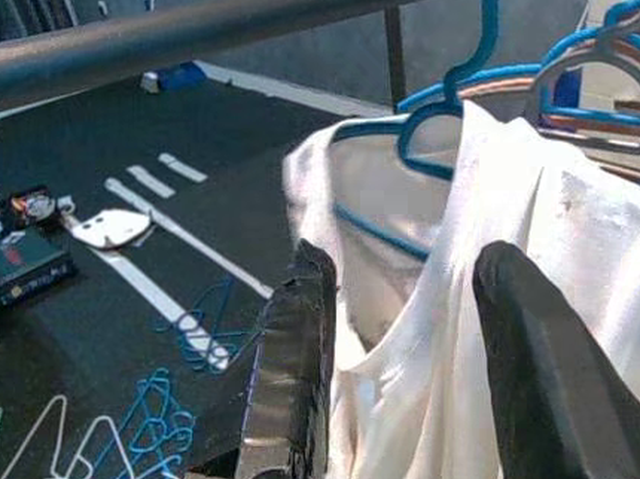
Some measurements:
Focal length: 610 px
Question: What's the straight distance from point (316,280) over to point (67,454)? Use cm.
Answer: 123 cm.

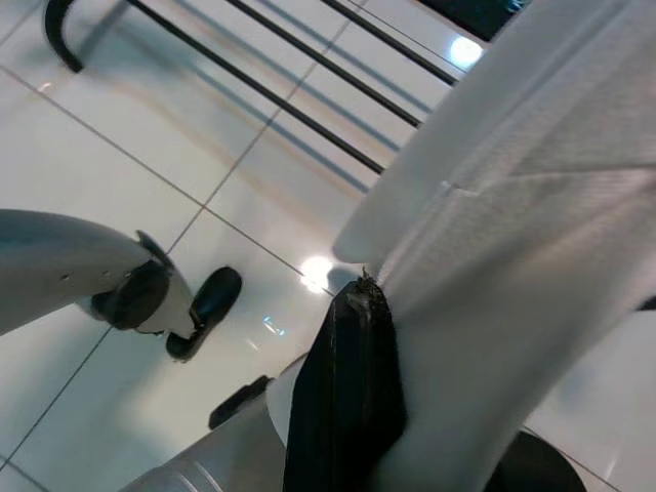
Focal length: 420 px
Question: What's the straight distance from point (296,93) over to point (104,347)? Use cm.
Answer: 62 cm.

